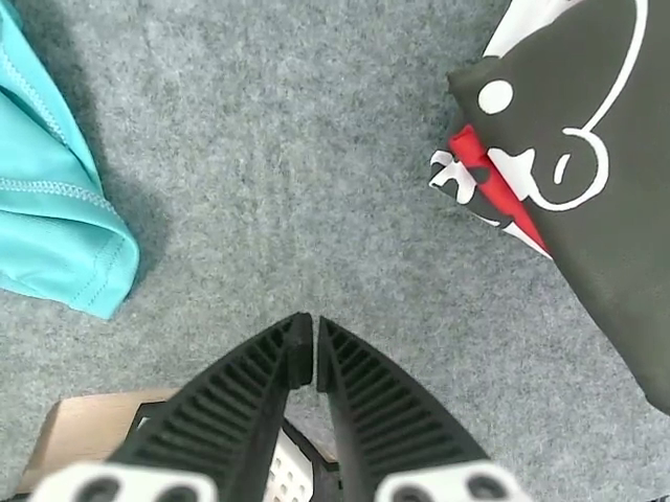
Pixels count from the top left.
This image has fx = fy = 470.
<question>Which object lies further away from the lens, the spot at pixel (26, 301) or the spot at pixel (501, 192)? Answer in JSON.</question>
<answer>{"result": "spot at pixel (26, 301)"}</answer>
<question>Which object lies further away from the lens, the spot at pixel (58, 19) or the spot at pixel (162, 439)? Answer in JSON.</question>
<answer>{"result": "spot at pixel (58, 19)"}</answer>
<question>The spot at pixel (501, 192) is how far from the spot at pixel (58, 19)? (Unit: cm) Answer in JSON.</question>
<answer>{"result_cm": 19.7}</answer>
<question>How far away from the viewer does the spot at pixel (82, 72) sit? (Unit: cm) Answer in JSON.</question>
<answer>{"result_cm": 20.8}</answer>
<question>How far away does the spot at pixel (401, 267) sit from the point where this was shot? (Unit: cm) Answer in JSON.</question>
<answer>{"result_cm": 23.8}</answer>
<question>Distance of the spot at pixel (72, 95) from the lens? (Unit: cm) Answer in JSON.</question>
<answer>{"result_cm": 21.0}</answer>
